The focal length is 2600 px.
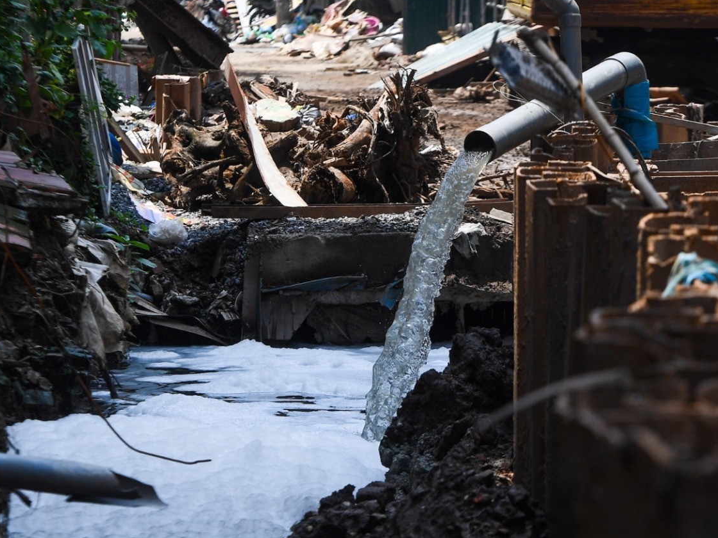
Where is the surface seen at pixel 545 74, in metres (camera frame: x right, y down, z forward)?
(0.57, -0.59, 7.92)

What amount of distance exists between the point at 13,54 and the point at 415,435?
530cm

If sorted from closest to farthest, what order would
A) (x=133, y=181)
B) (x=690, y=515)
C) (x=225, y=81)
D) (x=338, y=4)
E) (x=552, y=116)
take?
(x=690, y=515) < (x=552, y=116) < (x=133, y=181) < (x=225, y=81) < (x=338, y=4)

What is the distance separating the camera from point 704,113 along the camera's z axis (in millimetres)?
25757

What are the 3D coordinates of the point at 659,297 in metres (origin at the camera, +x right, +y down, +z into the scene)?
(0.61, 0.06, 5.32)

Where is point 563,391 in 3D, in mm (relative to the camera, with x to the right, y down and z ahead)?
(316, 188, 4013)

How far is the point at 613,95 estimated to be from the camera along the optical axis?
53.4ft

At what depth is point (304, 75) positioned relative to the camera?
155ft

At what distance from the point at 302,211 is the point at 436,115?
28.0 feet

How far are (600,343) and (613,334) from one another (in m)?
0.10

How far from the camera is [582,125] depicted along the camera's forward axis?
552 inches

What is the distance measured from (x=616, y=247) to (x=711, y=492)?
4730mm

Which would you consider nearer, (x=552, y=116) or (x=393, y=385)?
(x=552, y=116)

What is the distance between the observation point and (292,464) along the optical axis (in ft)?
52.2

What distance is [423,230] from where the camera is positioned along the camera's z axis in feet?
65.6

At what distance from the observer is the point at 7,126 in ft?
67.5

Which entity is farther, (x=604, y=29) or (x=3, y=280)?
(x=604, y=29)

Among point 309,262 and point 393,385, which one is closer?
point 393,385

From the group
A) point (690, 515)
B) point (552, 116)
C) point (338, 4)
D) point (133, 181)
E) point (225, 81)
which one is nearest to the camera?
point (690, 515)

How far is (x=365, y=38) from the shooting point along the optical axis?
5677 cm

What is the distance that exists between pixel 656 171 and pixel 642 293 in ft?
19.8

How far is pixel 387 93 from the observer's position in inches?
1074

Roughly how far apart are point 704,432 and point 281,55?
53.5 metres
